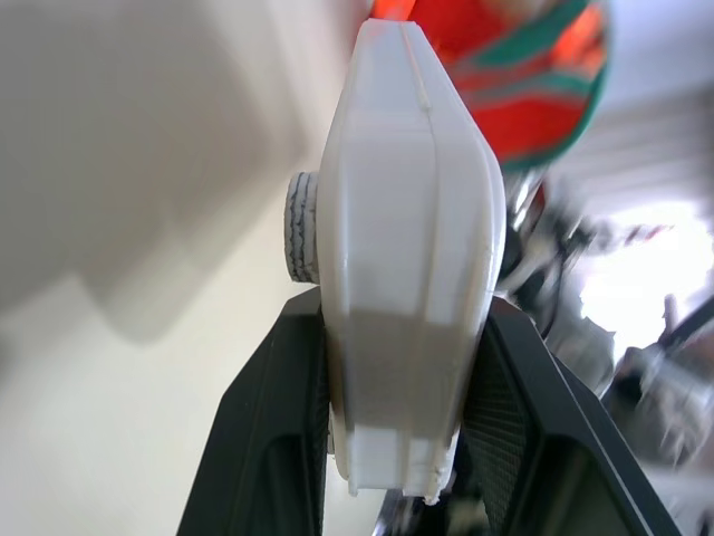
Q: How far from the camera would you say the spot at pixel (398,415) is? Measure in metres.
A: 0.077
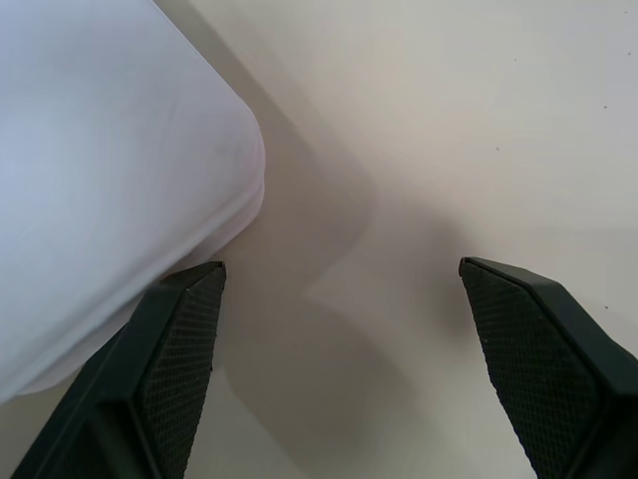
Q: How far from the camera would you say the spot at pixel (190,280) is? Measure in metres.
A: 0.074
